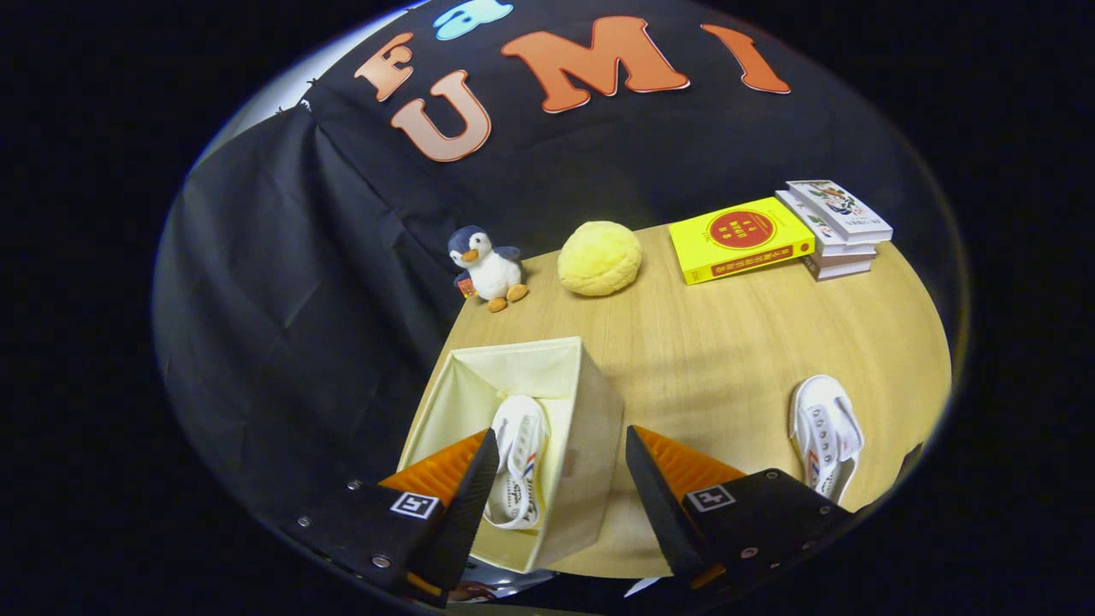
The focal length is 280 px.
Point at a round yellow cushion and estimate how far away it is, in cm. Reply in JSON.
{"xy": [599, 256], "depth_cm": 44.5}
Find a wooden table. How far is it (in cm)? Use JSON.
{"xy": [728, 341], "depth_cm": 33.9}
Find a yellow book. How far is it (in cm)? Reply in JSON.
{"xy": [739, 238], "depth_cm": 38.4}
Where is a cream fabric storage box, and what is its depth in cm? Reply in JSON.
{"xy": [590, 411], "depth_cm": 24.0}
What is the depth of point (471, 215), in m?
0.772
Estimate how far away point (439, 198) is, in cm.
73.5
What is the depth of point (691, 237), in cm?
45.5
